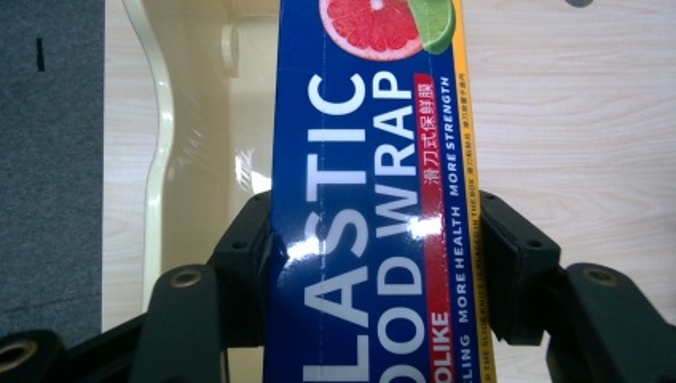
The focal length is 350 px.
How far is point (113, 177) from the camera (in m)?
0.350
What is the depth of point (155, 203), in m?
0.201
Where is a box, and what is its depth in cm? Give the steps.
Location: (367, 198)
Edges: (271, 191), (477, 191)
Apparent size = 477 − 271 = 206 px
Physical size ≈ 5.1 cm
Depth = focal length × physical size / apparent size = 350 × 5.1 / 206 = 8.7 cm
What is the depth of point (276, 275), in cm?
8.0
